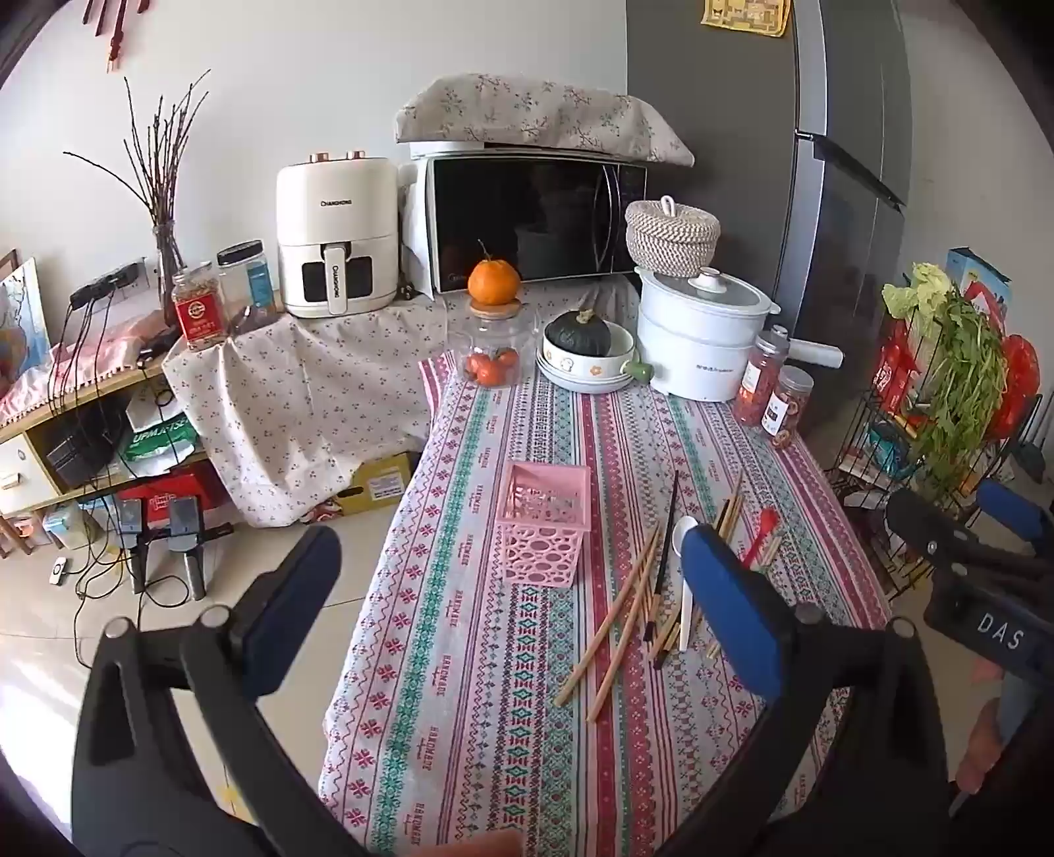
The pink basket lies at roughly 39.3 cm from the camera.
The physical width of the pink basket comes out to 7.4 cm.
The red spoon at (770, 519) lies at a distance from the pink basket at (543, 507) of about 28.9 cm.
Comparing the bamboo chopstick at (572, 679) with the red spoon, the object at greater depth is the red spoon.
